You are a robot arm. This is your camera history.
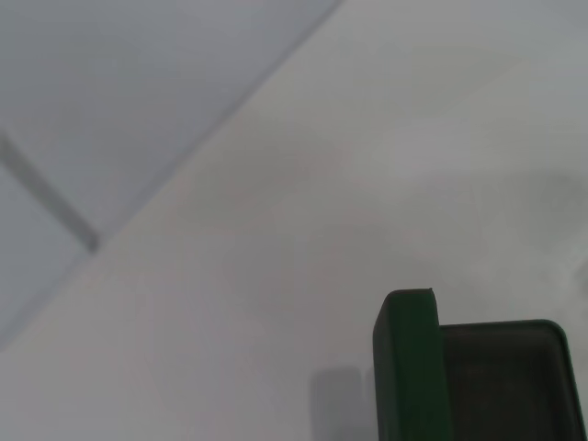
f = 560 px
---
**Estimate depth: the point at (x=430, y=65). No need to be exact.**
about 43 centimetres

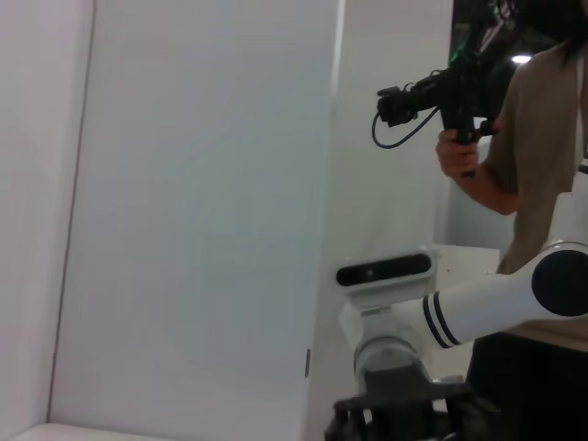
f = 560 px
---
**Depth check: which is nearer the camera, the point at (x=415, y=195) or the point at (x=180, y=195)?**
the point at (x=180, y=195)

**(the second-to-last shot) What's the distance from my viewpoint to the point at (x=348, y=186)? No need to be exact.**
about 40 centimetres

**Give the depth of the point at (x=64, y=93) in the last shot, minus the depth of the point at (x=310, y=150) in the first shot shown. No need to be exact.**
38 centimetres

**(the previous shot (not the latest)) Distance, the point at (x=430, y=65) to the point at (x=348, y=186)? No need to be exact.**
about 12 centimetres

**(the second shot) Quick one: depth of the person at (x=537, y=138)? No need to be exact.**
about 86 centimetres

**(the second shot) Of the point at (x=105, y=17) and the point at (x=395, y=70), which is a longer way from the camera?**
the point at (x=395, y=70)

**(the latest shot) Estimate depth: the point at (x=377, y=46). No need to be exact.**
about 163 centimetres

